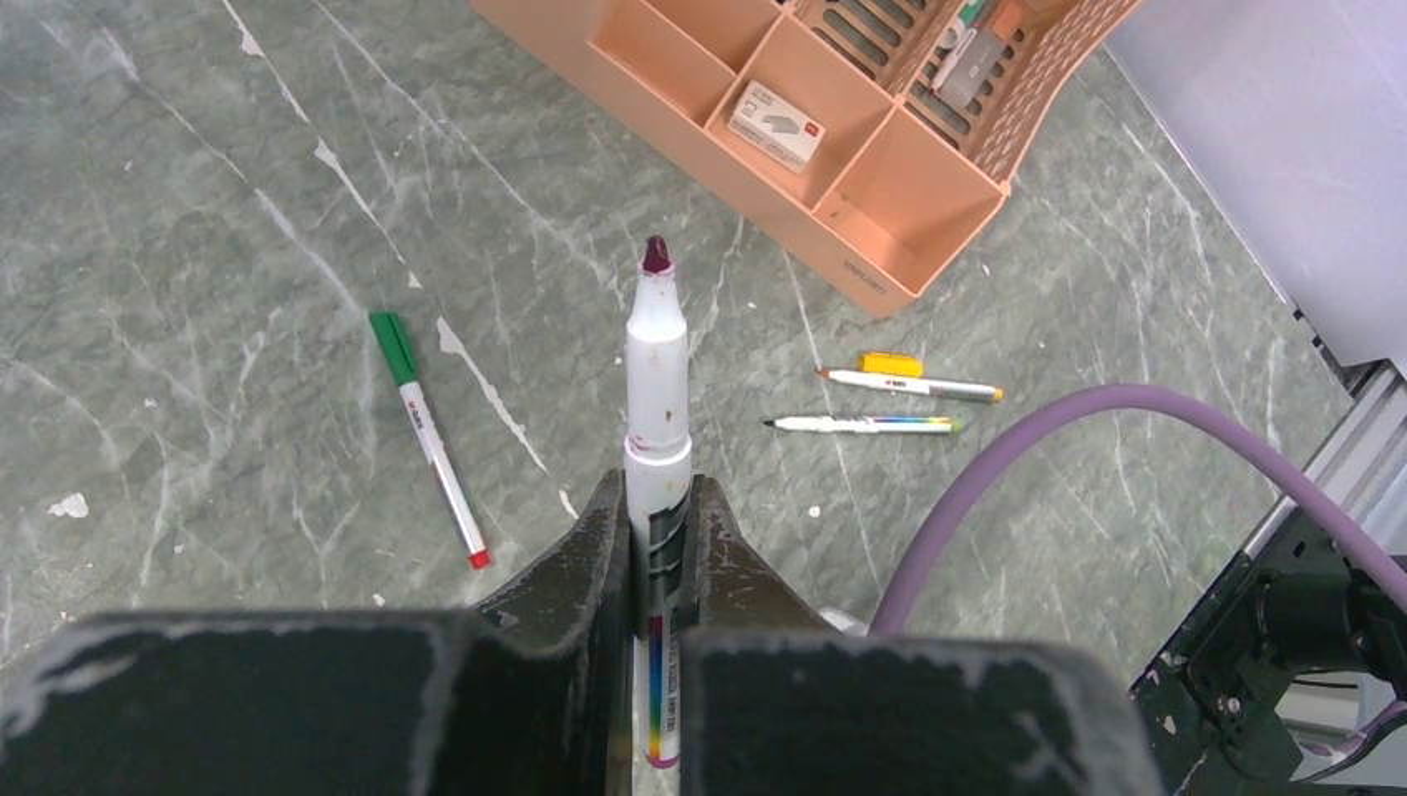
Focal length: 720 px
Prompt: Which of the green cap near (x=389, y=327) and the small box near (x=769, y=120) is the camera farther from?
Response: The small box

Prompt: Tell me the distance between the white pen near (x=657, y=330) and the small box near (x=769, y=120).
Response: 0.377 m

Prompt: Is the small box near (x=769, y=120) more than 0.01 m in width? Write 1 for yes and 0 for no.
Response: 1

Prompt: what depth is the yellow marker near (x=876, y=364) at
Response: 0.454 m

Prompt: What length does the small box near (x=769, y=120) have?
Response: 0.054 m

